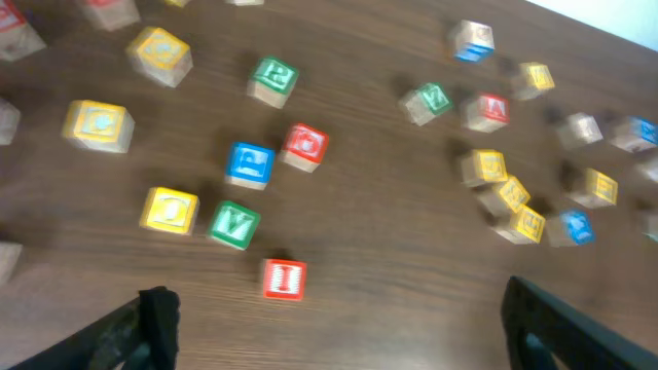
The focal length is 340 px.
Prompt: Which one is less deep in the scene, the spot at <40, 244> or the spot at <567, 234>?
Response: the spot at <40, 244>

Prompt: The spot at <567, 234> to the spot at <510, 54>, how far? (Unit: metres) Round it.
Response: 0.24 m

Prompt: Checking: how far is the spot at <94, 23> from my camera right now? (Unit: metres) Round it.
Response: 0.30 m

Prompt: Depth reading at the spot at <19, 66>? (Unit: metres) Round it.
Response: 0.27 m

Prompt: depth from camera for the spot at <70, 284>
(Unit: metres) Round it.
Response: 0.25 m

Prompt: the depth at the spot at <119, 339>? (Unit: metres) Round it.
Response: 0.07 m

